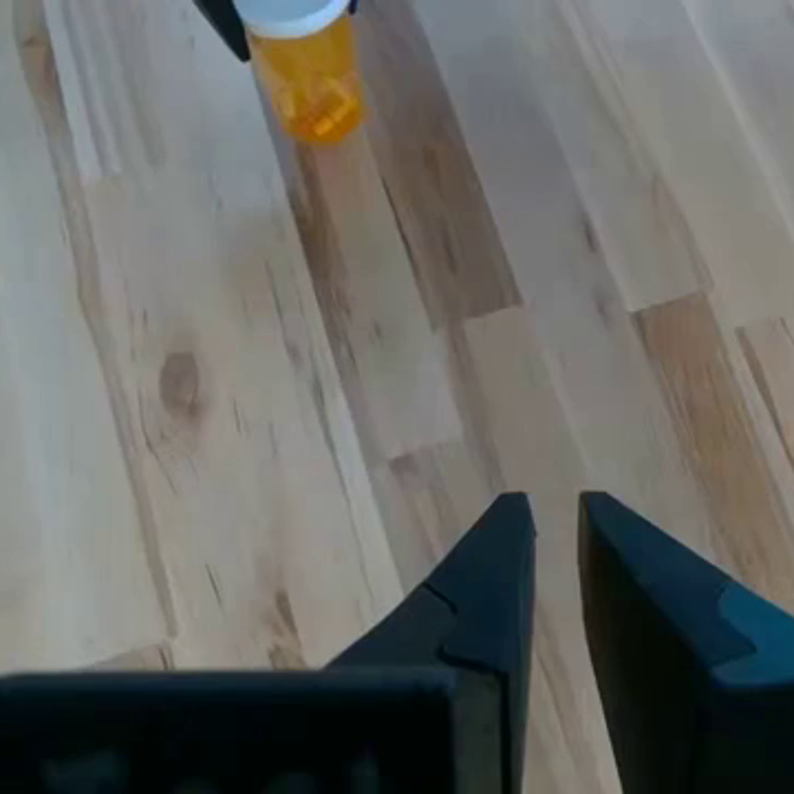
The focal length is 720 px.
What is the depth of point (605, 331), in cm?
32.4
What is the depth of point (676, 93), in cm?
35.7
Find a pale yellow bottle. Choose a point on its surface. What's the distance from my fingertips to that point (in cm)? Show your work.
Where the fingertips would meet: pixel (567, 522), depth ≈ 10.9 cm
Pale yellow bottle: pixel (298, 40), depth ≈ 27.6 cm
Ahead = object depth - fingertip depth = 27.6 - 10.9 = 16.7 cm
Right of the fingertips ≈ -8.8 cm
Down from the fingertips ≈ -15.8 cm
Total distance = √(ahead² + right² + down²) = √(16.7² + (-8.8)² + (-15.8)²) = 24.6 cm
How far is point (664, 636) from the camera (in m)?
0.067
